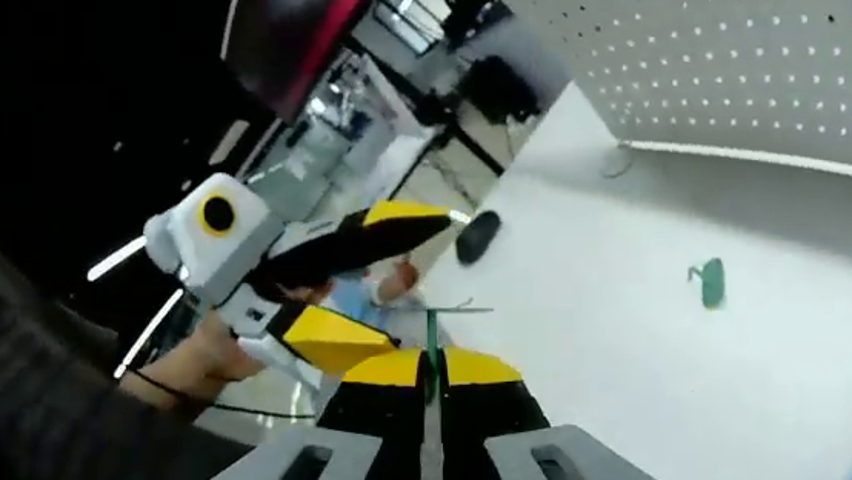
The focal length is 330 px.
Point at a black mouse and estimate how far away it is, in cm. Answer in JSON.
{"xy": [482, 230], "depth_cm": 51.6}
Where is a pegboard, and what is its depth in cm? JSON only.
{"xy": [680, 11], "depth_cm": 16.9}
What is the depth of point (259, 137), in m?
5.326
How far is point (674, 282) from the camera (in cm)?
23.1
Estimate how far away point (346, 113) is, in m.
4.827
